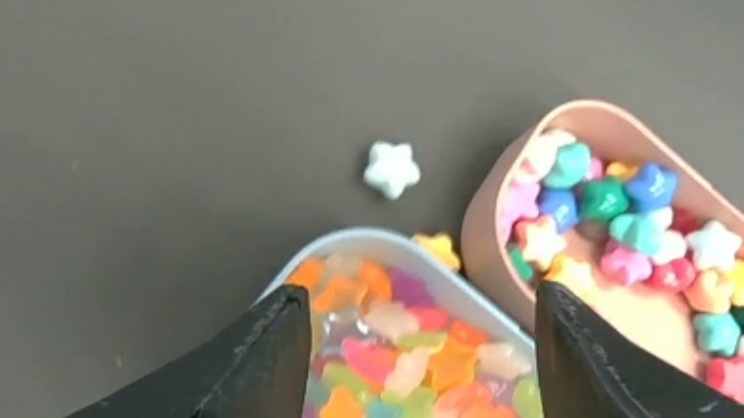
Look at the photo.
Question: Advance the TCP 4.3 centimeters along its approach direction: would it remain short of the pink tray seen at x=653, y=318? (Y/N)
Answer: Y

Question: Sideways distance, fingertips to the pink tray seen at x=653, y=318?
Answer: Looks like 110 millimeters to the right.

